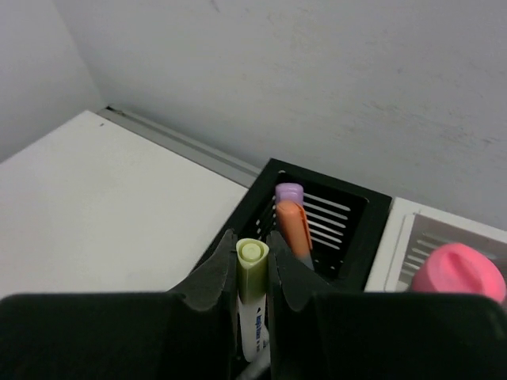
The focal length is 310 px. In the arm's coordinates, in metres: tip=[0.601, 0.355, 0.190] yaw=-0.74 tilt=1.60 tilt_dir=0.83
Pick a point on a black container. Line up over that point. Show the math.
Black container: pixel (347, 214)
Spot straight below the gripper: (269, 357)
Offset right in the picture: about 0.072 m
Offset up in the picture: about 0.078 m
Picture right, in the arm's axes = (cos(yaw), sin(yaw)) = (cos(-0.74), sin(-0.74)) = (0.738, -0.674)
Picture up, in the arm's axes = (-sin(yaw), cos(yaw)) = (0.674, 0.738)
Move = offset right * picture right + offset up * picture up = 0.072 * (0.738, -0.674) + 0.078 * (0.674, 0.738) = (0.106, 0.009) m
Goal = tip + move = (0.601, 0.355) + (0.106, 0.009) = (0.707, 0.364) m
Length of the move = sqrt(0.106^2 + 0.009^2) = 0.106 m
Already lined up (within 0.02 m)? 0.106 >= 0.02, so no
